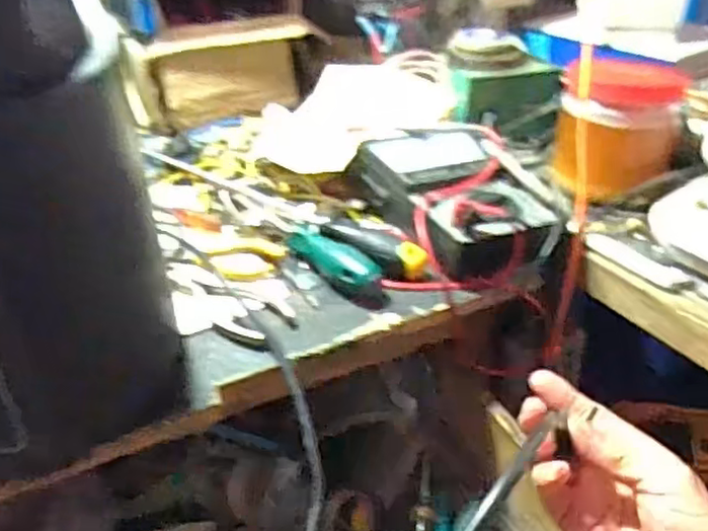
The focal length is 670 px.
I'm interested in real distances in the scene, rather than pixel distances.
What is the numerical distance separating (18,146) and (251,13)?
0.477 meters

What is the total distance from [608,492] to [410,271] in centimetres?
19.6

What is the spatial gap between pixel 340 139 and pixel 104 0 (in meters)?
0.311

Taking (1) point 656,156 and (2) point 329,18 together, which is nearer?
(1) point 656,156

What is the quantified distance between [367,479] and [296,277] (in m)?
0.173

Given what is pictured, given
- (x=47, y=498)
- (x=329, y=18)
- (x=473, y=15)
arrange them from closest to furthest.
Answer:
1. (x=47, y=498)
2. (x=473, y=15)
3. (x=329, y=18)

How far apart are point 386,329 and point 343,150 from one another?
0.209m

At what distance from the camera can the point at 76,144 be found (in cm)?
34.8

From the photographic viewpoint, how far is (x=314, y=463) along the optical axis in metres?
0.408

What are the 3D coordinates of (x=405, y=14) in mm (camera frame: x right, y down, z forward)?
(53, -257, 687)

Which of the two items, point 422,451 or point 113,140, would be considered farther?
point 422,451

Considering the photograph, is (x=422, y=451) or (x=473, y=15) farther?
(x=473, y=15)

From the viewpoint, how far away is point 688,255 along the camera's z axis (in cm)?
47.8

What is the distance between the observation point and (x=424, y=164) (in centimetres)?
56.0

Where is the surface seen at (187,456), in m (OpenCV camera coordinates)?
(-0.133, 0.153, 0.533)

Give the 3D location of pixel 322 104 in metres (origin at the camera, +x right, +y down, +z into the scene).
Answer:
(-0.032, -0.161, 0.672)

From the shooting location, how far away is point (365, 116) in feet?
2.129

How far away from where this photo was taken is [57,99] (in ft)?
1.101

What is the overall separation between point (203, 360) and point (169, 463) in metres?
0.135

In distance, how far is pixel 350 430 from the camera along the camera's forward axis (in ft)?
1.775

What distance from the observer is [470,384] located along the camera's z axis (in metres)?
0.589

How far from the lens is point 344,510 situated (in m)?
0.527

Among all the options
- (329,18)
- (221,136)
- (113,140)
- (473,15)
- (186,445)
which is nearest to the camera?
(113,140)
